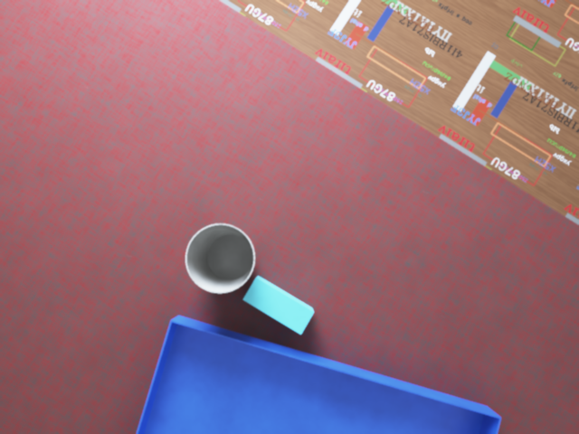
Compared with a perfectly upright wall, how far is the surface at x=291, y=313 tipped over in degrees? 90
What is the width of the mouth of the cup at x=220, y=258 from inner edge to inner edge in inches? 2.6
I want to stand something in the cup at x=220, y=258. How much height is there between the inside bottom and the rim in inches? 3.1
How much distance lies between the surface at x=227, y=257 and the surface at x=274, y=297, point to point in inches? 3.1
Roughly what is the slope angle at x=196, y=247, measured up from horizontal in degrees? 85
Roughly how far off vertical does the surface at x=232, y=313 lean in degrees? 90
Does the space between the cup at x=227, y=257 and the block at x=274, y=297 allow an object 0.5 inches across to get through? no
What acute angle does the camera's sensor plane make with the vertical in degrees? 86
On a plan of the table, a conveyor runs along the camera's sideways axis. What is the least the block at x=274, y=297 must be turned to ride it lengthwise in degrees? 31
